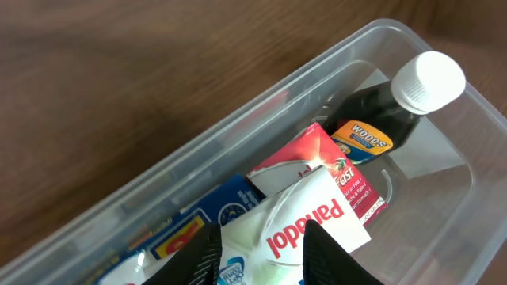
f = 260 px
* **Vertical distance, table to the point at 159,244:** 1.2 inches
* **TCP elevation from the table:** 4.5 inches
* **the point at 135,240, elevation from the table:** 0.9 inches
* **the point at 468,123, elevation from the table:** 3.4 inches
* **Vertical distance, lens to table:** 8.4 inches
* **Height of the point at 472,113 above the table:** 3.6 inches
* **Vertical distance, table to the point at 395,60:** 3.3 inches
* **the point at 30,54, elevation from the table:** 0.0 inches
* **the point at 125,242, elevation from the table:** 0.8 inches
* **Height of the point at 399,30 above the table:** 3.9 inches
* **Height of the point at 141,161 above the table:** 0.0 inches
